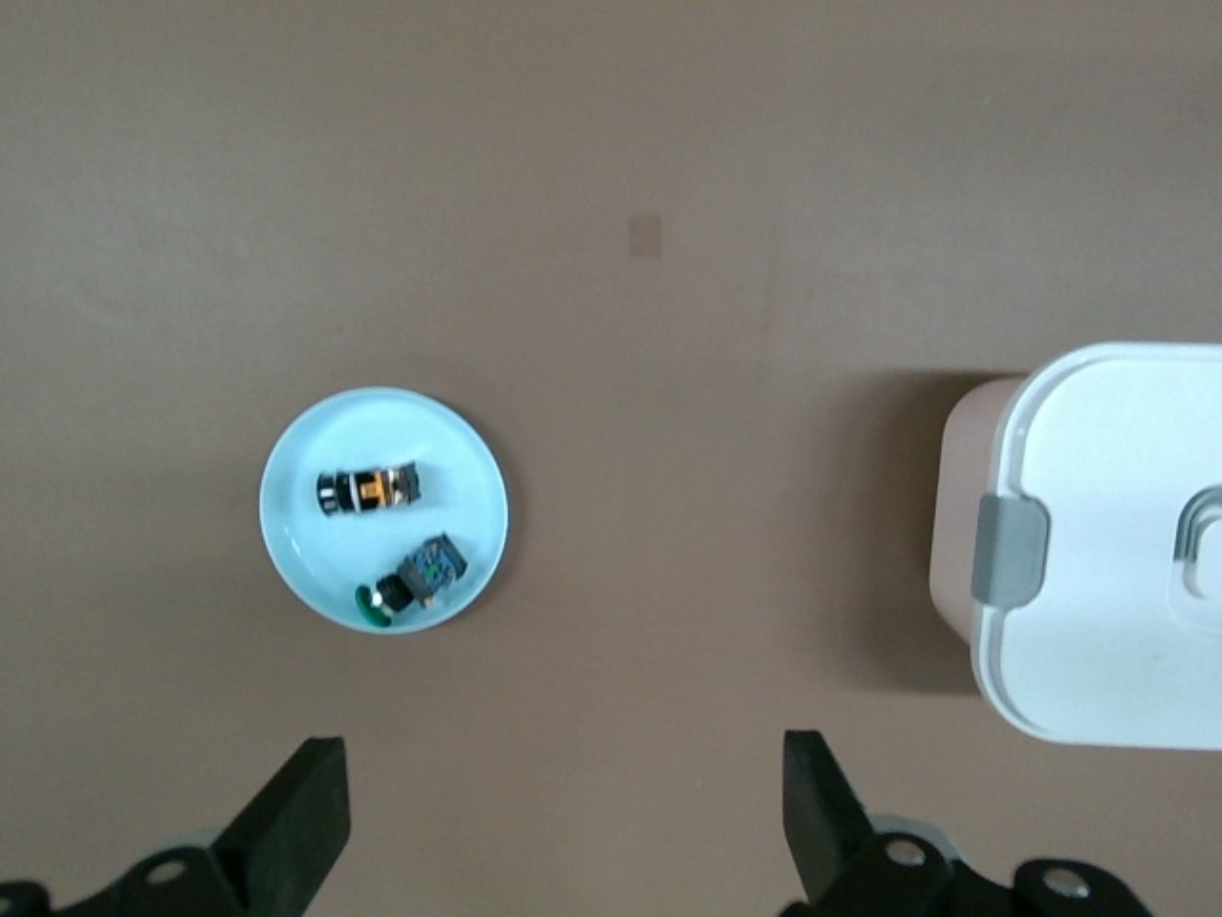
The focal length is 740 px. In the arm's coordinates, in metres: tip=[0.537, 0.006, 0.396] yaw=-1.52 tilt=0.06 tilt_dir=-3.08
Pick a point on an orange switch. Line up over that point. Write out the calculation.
Orange switch: at (369, 490)
Going straight down, the gripper lands at: (603, 467)
Gap right in the image ≈ -0.167 m
Gap up in the image ≈ -0.009 m
Image right, in the arm's axes = (cos(yaw), sin(yaw)) = (cos(-1.52), sin(-1.52)) = (0.051, -0.999)
Image up, in the arm's axes = (-sin(yaw), cos(yaw)) = (0.999, 0.051)
Move = gap right * image right + gap up * image up = -0.167 * (0.051, -0.999) + (-0.009) * (0.999, 0.051) = (-0.018, 0.166) m
Goal = tip + move = (0.537, 0.006) + (-0.018, 0.166) = (0.519, 0.172) m
Distance to move = sqrt((-0.018)^2 + 0.166^2) = 0.167 m
Lined up already (within 0.02 m)? 0.167 >= 0.02, so no
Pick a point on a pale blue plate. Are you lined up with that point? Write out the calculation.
Pale blue plate: at (463, 474)
Going straight down, the gripper lands at: (603, 467)
Gap right in the image ≈ -0.106 m
Gap up in the image ≈ -0.004 m
Image right, in the arm's axes = (cos(yaw), sin(yaw)) = (cos(-1.52), sin(-1.52)) = (0.051, -0.999)
Image up, in the arm's axes = (-sin(yaw), cos(yaw)) = (0.999, 0.051)
Move = gap right * image right + gap up * image up = -0.106 * (0.051, -0.999) + (-0.004) * (0.999, 0.051) = (-0.009, 0.106) m
Goal = tip + move = (0.537, 0.006) + (-0.009, 0.106) = (0.528, 0.112) m
Distance to move = sqrt((-0.009)^2 + 0.106^2) = 0.106 m
Lined up (within 0.02 m)? 0.106 >= 0.02, so no
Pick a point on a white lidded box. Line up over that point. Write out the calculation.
White lidded box: at (1127, 574)
Going straight down, the gripper lands at: (603, 467)
Gap right in the image ≈ 0.301 m
Gap up in the image ≈ -0.043 m
Image right, in the arm's axes = (cos(yaw), sin(yaw)) = (cos(-1.52), sin(-1.52)) = (0.051, -0.999)
Image up, in the arm's axes = (-sin(yaw), cos(yaw)) = (0.999, 0.051)
Move = gap right * image right + gap up * image up = 0.301 * (0.051, -0.999) + (-0.043) * (0.999, 0.051) = (-0.028, -0.303) m
Goal = tip + move = (0.537, 0.006) + (-0.028, -0.303) = (0.509, -0.297) m
Distance to move = sqrt((-0.028)^2 + (-0.303)^2) = 0.304 m
Lined up already (within 0.02 m)? 0.304 >= 0.02, so no
